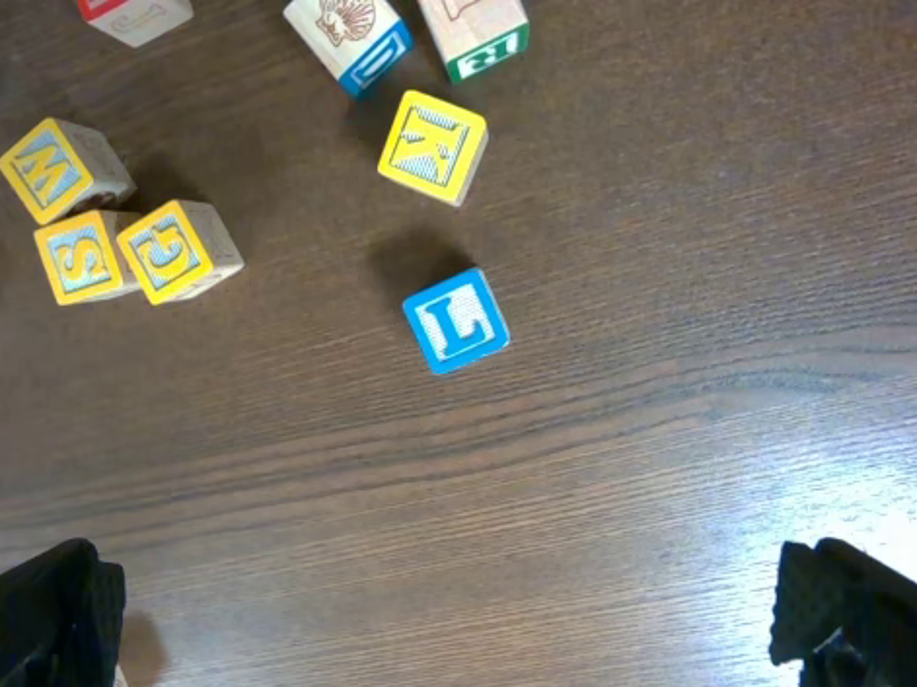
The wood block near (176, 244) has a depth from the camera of 23.8 centimetres.
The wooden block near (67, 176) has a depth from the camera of 24.0 centimetres.
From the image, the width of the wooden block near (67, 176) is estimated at 4.0 centimetres.
